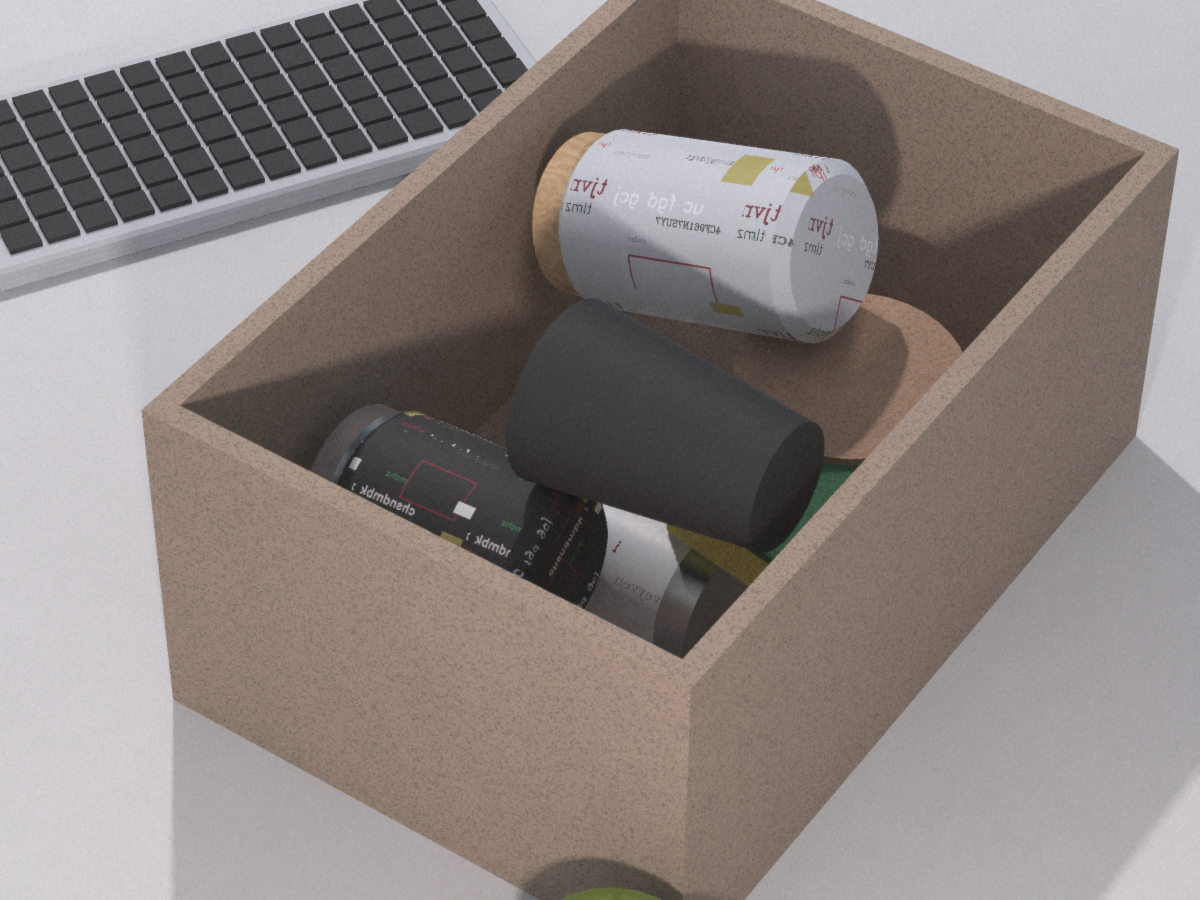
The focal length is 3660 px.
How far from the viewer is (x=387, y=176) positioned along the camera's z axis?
1809 mm

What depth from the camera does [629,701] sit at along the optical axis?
1.368 m

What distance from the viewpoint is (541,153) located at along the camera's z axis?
162.2 cm

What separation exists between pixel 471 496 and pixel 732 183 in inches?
6.86

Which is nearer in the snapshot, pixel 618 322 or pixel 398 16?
pixel 618 322

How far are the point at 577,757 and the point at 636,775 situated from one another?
0.093ft

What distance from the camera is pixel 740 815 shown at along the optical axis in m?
1.442

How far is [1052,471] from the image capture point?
1.601 m

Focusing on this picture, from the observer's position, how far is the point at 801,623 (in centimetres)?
141.1

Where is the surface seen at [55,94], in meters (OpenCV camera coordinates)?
(-0.273, -0.178, 1.833)

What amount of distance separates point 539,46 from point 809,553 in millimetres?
569

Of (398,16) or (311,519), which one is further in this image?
(398,16)

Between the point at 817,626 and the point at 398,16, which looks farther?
the point at 398,16

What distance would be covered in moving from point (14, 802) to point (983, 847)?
40.2 cm

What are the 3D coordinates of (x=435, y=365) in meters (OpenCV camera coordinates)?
(-0.073, -0.037, 1.619)

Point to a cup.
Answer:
(659, 432)

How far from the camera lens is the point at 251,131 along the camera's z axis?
181.6cm

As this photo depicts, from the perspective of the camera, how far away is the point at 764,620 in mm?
1376

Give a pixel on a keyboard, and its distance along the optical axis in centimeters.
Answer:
(240, 127), 181.5 centimeters
